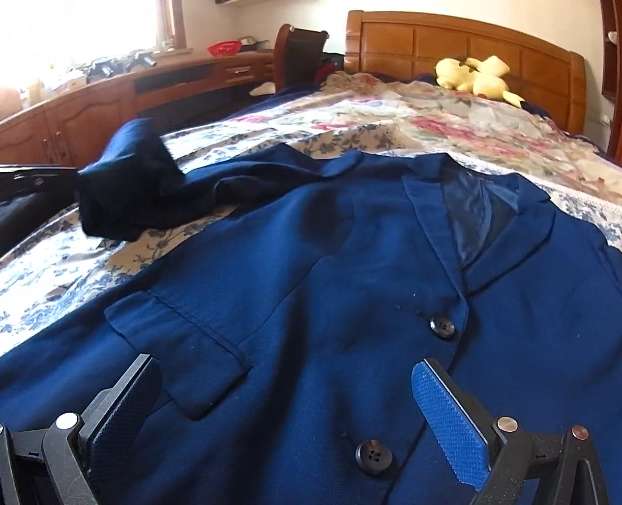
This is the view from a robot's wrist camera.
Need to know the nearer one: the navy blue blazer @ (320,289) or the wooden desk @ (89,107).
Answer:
The navy blue blazer.
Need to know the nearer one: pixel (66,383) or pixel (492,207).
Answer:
Pixel (66,383).
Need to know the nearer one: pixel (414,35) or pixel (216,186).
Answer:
Pixel (216,186).
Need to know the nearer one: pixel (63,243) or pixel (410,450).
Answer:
Pixel (410,450).
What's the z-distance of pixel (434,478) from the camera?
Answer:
About 10.5 cm.
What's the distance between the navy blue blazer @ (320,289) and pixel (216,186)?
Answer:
About 19.5 cm.
